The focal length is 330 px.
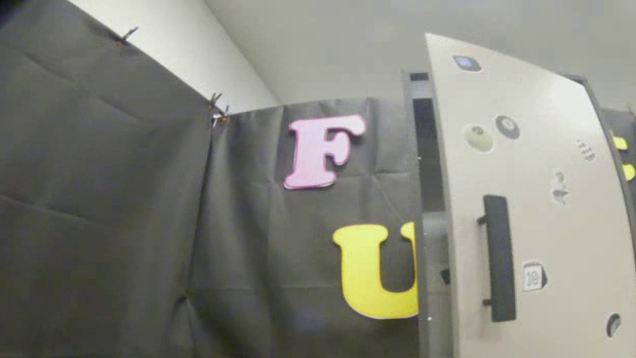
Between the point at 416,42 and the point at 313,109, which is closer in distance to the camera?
the point at 313,109

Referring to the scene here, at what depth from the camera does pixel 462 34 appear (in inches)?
88.16

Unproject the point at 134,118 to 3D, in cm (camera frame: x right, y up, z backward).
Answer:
(-69.1, 30.1, -106.5)

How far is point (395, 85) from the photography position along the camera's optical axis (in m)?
3.05

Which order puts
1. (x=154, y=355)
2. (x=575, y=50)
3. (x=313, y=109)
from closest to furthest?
(x=154, y=355) < (x=313, y=109) < (x=575, y=50)

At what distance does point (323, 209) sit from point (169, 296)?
2.164ft

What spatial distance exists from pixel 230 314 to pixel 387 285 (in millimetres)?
555

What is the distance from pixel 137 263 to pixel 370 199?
84.5cm

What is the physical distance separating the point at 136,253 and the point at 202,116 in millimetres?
813

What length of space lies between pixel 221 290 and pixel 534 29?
9.180ft

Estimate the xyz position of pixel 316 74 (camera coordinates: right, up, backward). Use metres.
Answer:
(-0.062, 1.171, -3.040)

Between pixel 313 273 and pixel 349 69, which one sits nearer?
pixel 313 273

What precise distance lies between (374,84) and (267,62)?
42.10 inches

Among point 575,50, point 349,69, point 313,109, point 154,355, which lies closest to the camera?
point 154,355

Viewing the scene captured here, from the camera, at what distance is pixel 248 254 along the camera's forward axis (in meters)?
1.10

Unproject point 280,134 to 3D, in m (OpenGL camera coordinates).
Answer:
(-0.170, 0.227, -1.432)

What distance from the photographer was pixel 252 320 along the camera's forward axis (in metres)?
0.97

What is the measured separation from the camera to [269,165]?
4.371 feet

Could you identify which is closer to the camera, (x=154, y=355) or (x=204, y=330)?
(x=154, y=355)

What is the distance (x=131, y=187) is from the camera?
1008 mm

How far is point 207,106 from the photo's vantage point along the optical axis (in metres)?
1.55

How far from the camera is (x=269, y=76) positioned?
10.248 feet

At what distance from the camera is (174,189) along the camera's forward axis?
1.20 m
